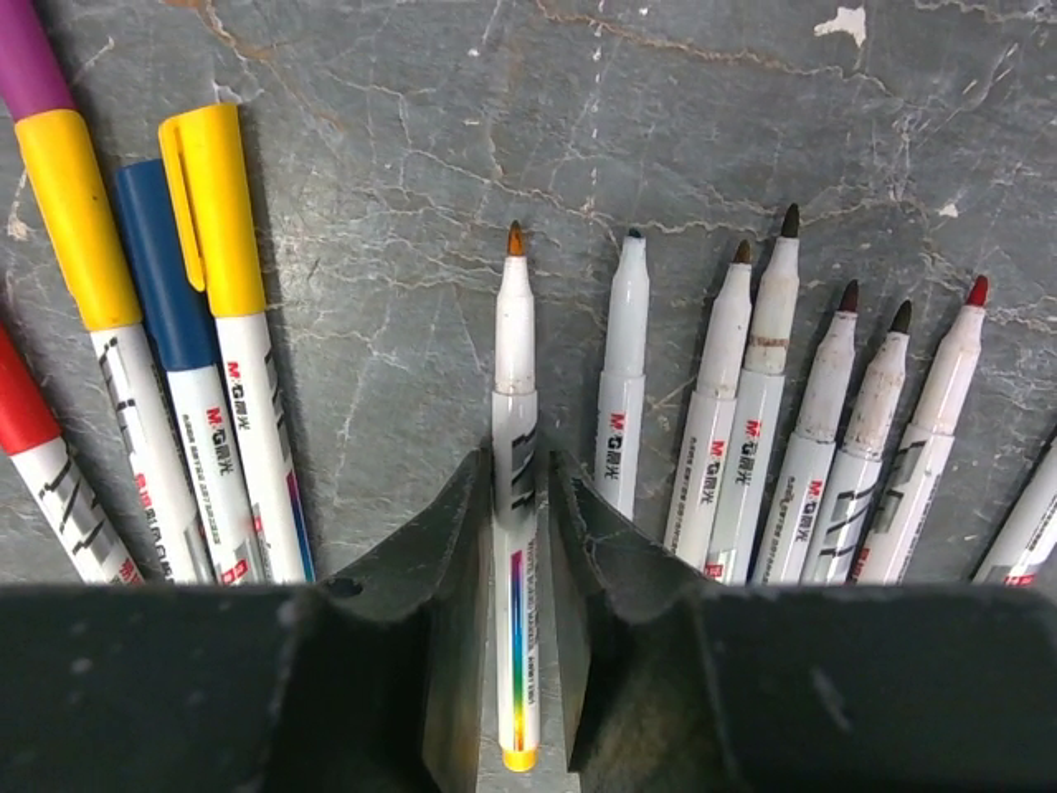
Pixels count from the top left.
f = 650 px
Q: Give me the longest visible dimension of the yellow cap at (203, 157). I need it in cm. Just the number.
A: 3.9
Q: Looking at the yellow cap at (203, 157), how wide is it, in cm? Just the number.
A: 1.4
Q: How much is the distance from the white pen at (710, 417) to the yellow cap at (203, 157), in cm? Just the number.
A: 11.5
